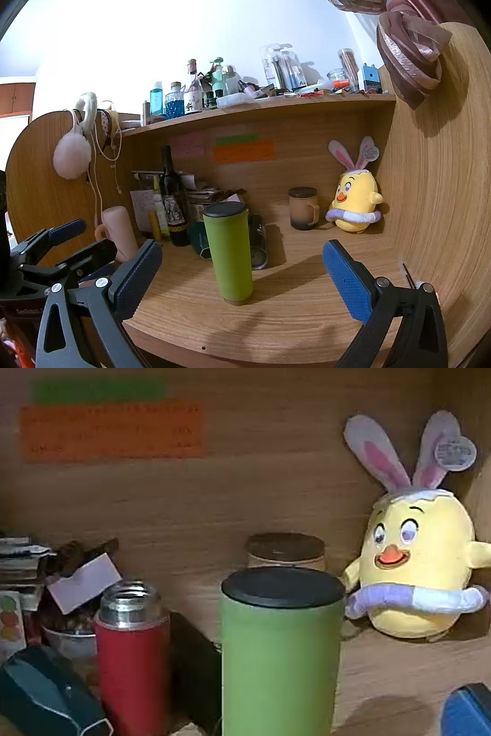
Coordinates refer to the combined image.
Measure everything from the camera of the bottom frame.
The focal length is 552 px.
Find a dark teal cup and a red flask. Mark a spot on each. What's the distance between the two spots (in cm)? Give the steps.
Dark teal cup: pixel (52, 706), depth ~ 39.9 cm
Red flask: pixel (131, 663), depth ~ 41.9 cm
Difference across the image ~ 6.9 cm
Depth difference = 41.9 - 39.9 = 2.0 cm
Total distance = sqrt(difference across the image**2 + depth difference**2) = sqrt(6.9**2 + 2.0**2) = 7.2 cm
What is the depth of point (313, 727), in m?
0.28
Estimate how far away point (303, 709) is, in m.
0.28
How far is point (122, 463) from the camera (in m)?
0.61
